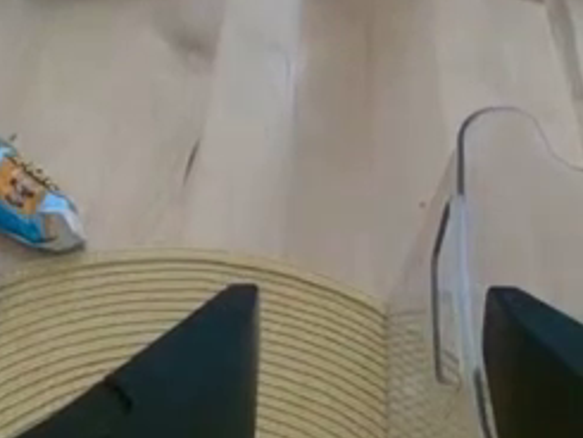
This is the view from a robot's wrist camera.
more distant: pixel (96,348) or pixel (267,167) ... pixel (267,167)
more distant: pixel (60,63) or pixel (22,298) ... pixel (60,63)
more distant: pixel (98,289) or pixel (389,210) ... pixel (389,210)
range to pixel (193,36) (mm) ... 457
